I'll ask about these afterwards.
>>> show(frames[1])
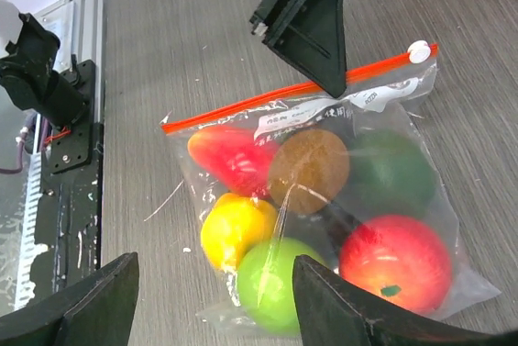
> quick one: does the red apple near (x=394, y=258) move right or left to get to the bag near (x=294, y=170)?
Left
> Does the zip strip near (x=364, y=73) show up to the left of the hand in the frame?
No
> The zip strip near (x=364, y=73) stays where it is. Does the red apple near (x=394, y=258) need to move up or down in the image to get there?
Up
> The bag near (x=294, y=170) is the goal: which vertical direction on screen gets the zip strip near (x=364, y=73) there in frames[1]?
Down
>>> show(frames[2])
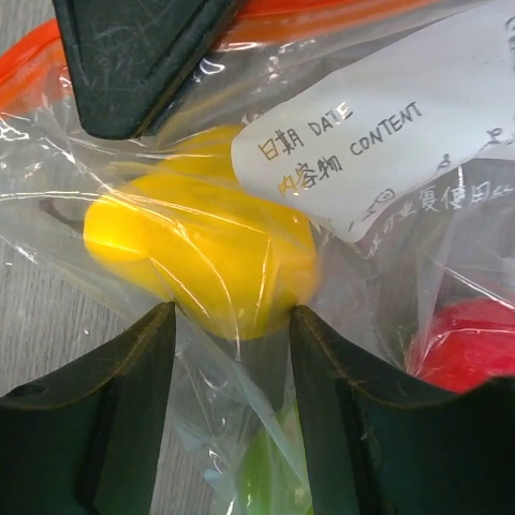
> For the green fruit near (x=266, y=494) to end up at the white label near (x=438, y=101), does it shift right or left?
Right
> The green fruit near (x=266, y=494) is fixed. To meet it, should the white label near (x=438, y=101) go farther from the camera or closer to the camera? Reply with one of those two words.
Farther
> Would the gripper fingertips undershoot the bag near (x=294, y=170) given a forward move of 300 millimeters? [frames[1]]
No
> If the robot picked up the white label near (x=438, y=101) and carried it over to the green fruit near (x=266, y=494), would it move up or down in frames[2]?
Down
